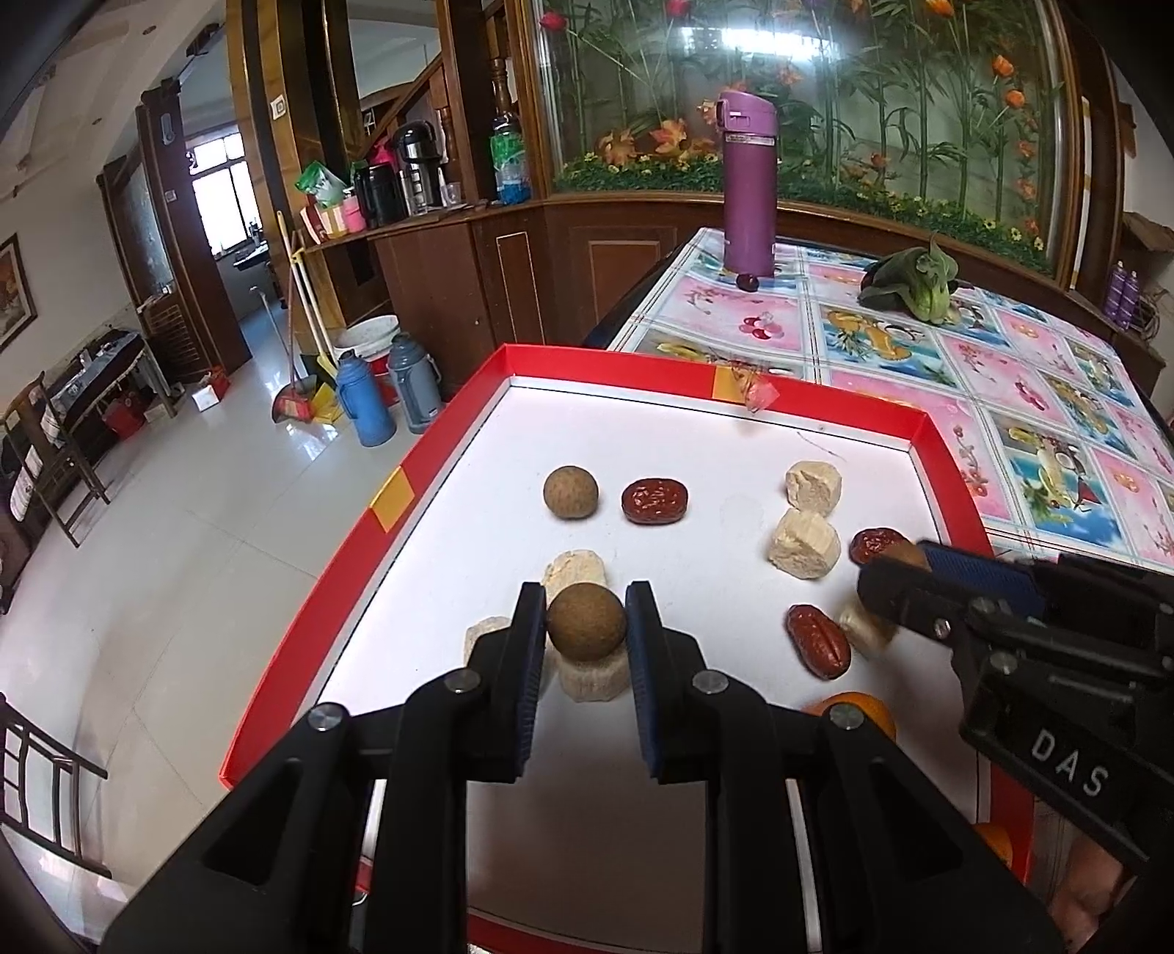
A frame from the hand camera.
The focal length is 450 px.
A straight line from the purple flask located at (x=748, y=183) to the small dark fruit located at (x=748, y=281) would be 0.119 m long.
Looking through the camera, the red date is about 0.183 m away.
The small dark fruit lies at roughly 0.414 m from the camera.
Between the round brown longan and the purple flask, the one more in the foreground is the round brown longan.
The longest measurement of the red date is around 0.028 m.
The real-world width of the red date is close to 0.020 m.
